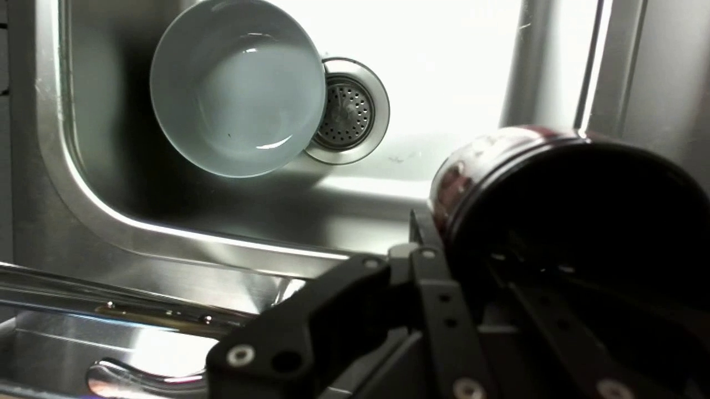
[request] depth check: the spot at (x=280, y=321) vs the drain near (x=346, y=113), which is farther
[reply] the drain near (x=346, y=113)
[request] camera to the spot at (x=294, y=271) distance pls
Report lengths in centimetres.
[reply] ~33.4 cm
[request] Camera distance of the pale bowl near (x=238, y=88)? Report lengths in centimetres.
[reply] ~46.5 cm
